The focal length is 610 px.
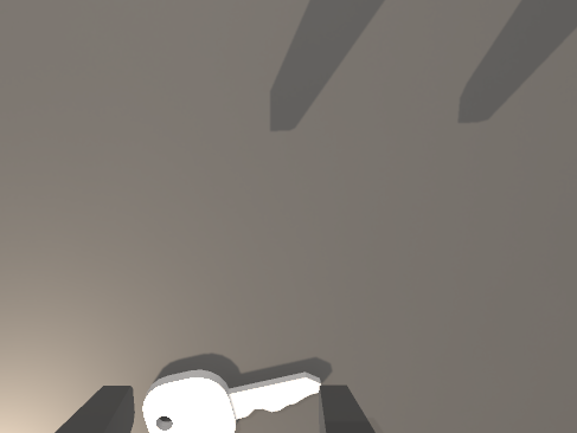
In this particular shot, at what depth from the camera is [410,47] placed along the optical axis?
124 mm

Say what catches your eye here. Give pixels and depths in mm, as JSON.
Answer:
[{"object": "key", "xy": [212, 407], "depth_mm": 144}]

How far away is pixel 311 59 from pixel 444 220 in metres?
0.05

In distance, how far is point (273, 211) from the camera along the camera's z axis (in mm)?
133

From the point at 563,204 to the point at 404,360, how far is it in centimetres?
5.1

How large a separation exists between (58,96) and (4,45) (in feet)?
0.05

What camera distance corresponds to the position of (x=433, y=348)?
14.5 centimetres

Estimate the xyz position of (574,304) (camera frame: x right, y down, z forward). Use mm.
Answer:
(67, 21, 143)

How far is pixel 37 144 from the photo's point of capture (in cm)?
12.7

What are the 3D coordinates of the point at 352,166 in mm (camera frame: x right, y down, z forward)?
(14, -11, 131)

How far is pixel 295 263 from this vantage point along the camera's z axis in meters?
0.14

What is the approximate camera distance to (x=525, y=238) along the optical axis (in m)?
0.14

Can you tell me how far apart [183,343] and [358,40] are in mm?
78

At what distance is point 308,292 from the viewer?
13.9 cm

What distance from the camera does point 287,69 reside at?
0.407 feet
